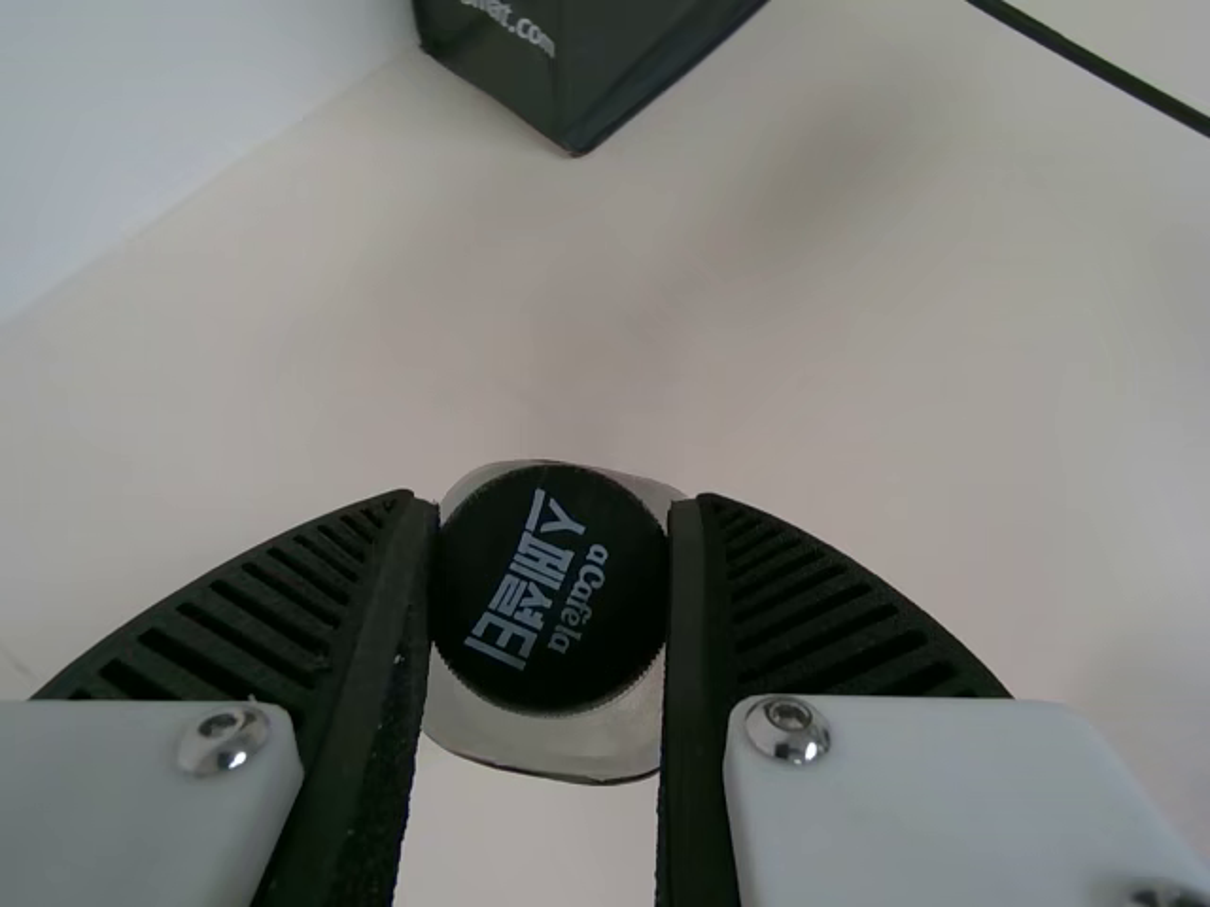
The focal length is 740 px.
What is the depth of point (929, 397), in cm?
37.2
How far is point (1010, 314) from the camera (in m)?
0.39
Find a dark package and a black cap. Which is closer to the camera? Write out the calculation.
Dark package: at (573, 67), depth ~ 38.0 cm
Black cap: at (549, 609), depth ~ 11.0 cm
Depths: 11.0 < 38.0
Answer: black cap
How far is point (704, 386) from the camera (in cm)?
37.0
